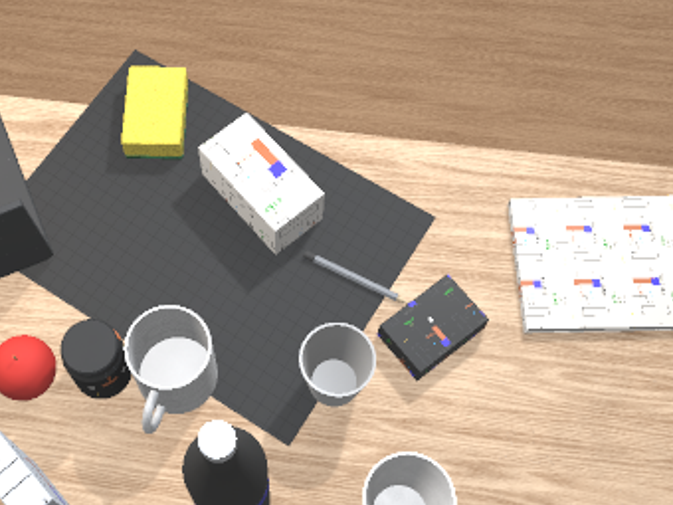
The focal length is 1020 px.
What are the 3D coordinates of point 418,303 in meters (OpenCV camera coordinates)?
(0.090, 0.056, 1.143)

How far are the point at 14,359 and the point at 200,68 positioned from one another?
1368 millimetres

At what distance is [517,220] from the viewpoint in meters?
1.21

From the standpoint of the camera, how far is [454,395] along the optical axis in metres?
1.14

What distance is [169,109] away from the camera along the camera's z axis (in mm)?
1217

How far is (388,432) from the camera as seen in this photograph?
44.08 inches

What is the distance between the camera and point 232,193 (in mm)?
1172

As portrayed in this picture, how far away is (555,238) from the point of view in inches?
47.34

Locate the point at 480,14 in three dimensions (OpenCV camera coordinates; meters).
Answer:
(0.334, -0.556, 2.409)

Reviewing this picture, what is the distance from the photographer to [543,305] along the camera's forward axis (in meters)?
1.17

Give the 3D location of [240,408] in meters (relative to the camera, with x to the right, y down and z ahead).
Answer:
(-0.105, 0.171, 1.121)

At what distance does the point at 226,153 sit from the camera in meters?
1.17

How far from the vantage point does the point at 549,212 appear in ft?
3.99
